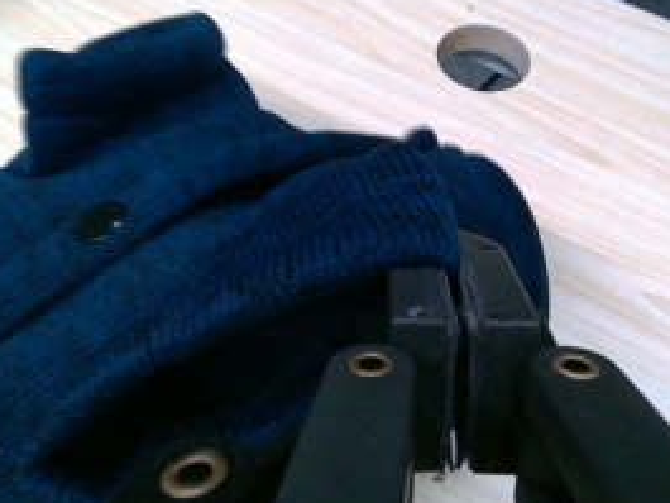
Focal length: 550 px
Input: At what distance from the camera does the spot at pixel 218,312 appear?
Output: roughly 9.4 cm
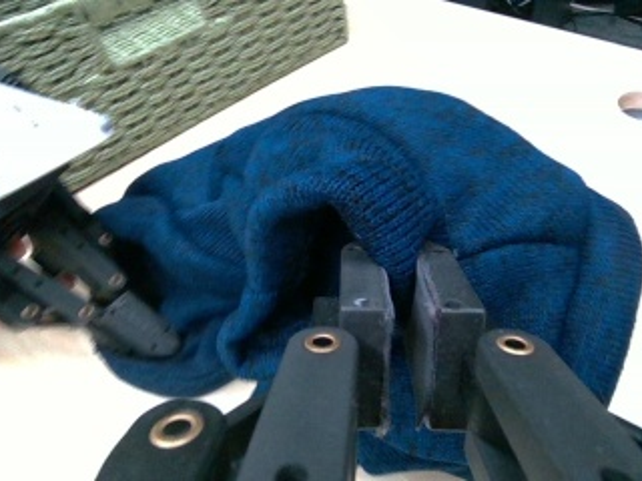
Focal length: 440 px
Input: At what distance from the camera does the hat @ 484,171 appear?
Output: roughly 12.2 cm
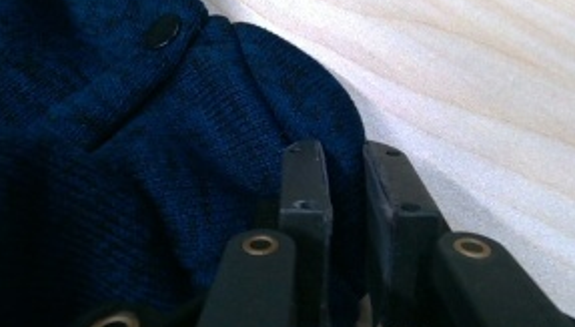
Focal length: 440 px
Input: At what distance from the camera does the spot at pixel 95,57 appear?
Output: roughly 11.7 cm
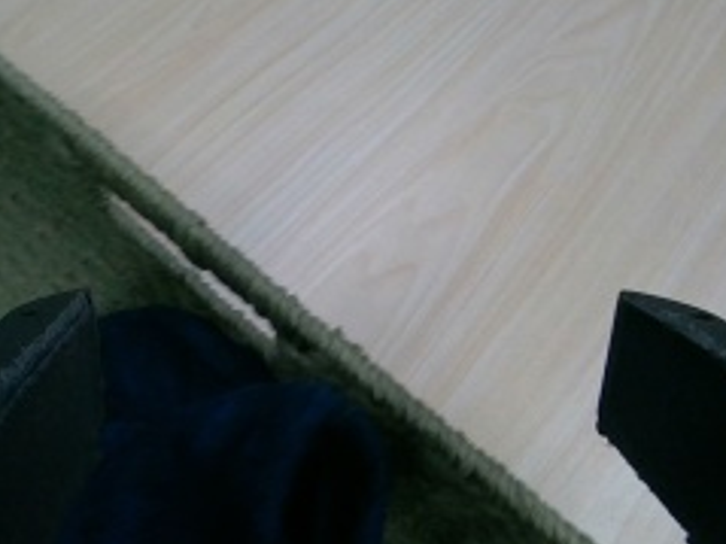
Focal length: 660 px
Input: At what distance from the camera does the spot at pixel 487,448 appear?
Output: roughly 27.7 cm
